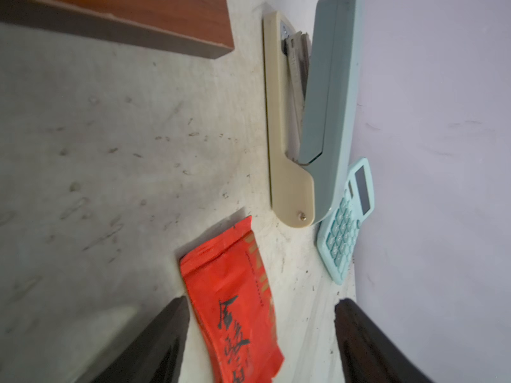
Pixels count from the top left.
[request] When listing objects in order starting from the image's right edge, does the calculator come before or after the gripper?
[reply] Before.
[request] Should the photographer's focus distance for the paler red pack be set nearer or farther compared with that for the calculator?
[reply] Nearer.
[request] Once the image is turned upside down by a half-turn rotation, is the paler red pack on the left or right of the calculator?
[reply] Right.
[request] If the paler red pack is ranked as more distant from the camera than the calculator, is that ranking correct or wrong?
[reply] Wrong.
